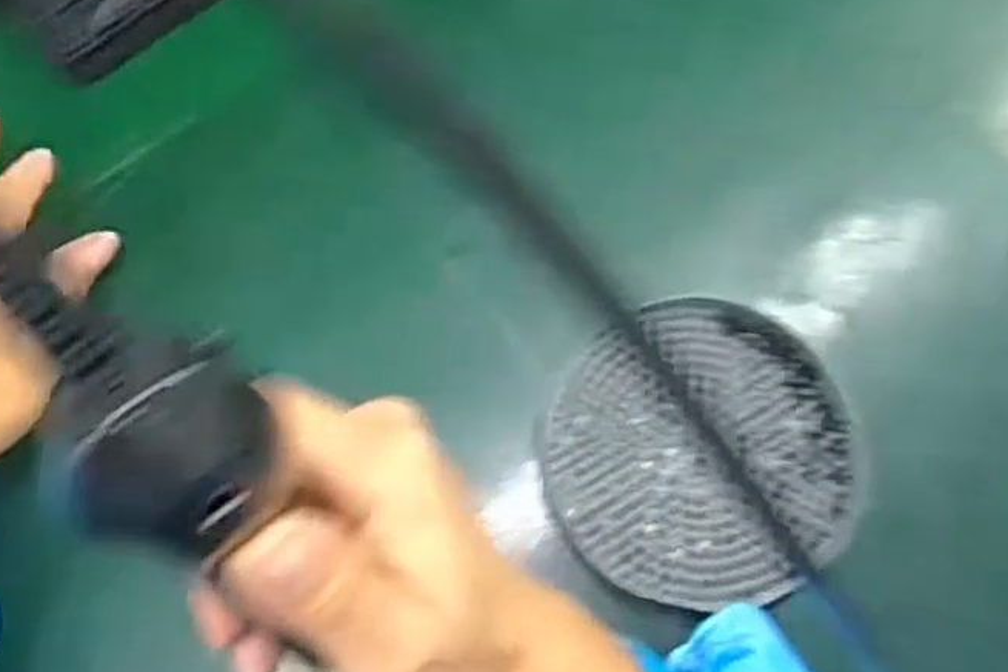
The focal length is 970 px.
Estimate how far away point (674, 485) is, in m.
0.352
